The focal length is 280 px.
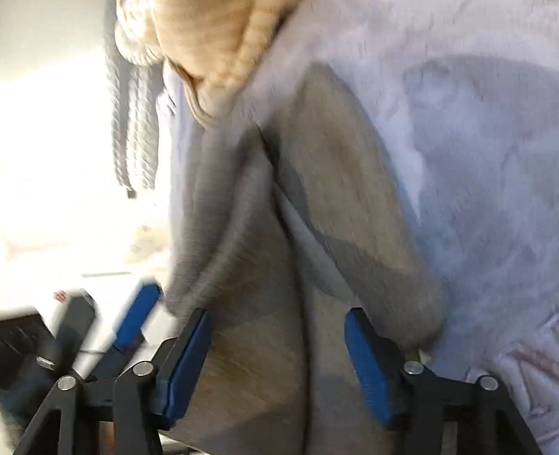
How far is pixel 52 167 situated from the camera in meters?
1.691

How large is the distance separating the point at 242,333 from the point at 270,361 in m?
0.020

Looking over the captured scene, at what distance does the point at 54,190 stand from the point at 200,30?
97.38 inches

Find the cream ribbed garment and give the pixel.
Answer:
[217,4]

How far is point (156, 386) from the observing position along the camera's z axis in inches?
2.65

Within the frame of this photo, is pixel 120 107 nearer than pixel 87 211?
Yes

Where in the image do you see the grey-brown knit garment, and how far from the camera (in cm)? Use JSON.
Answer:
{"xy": [329, 216], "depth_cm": 14.2}

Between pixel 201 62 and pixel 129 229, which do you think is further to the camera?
pixel 129 229

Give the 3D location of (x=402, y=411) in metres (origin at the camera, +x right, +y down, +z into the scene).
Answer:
(0.035, 0.050, 0.059)

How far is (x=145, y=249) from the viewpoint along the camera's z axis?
7.951ft

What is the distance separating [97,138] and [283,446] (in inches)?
88.58

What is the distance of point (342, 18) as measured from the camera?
4.99 inches

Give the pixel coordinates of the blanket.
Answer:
(486, 27)

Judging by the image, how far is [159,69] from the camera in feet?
4.593

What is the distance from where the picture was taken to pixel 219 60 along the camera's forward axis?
29.1cm

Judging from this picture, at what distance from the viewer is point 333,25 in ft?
0.445

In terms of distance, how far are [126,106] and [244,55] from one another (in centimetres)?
168.3

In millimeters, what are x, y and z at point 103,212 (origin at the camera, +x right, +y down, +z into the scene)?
(-1642, -159, 2227)

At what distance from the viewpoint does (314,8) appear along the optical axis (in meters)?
0.151

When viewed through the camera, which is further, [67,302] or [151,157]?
[151,157]
